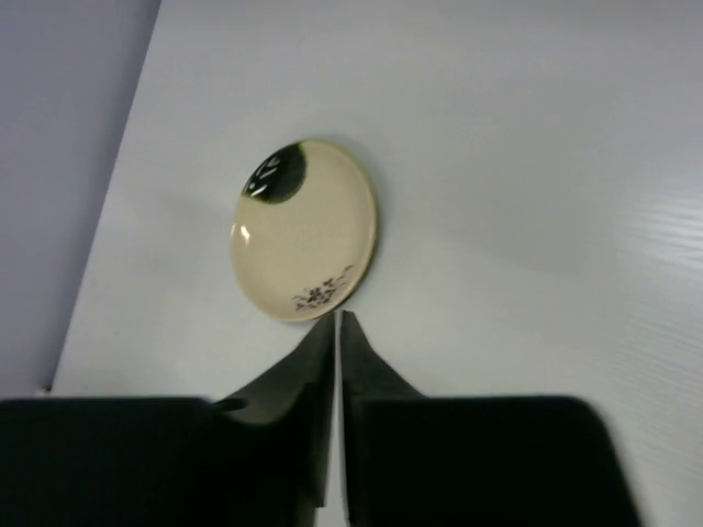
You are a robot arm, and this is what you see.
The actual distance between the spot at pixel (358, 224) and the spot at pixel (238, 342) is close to 162 mm.
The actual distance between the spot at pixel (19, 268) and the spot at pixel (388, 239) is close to 469 mm.
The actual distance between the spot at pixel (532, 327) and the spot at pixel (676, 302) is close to 79 mm.
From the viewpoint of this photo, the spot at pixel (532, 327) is 280 mm away.
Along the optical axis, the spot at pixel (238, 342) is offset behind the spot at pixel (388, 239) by 64 mm.
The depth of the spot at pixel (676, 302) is 244 mm.
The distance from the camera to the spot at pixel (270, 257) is 389 mm.
